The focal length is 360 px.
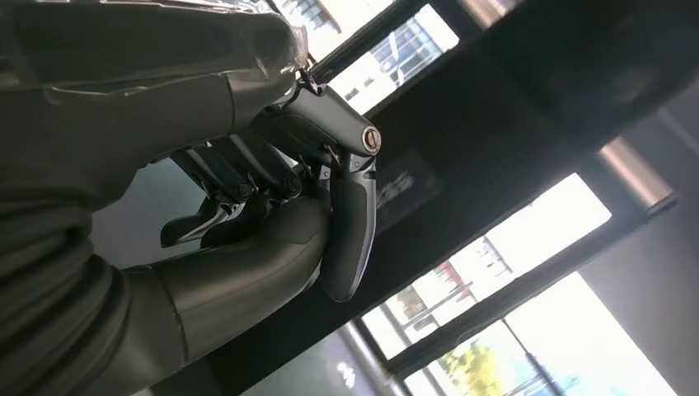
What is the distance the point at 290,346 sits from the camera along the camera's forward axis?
34.9cm

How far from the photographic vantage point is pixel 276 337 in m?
0.35
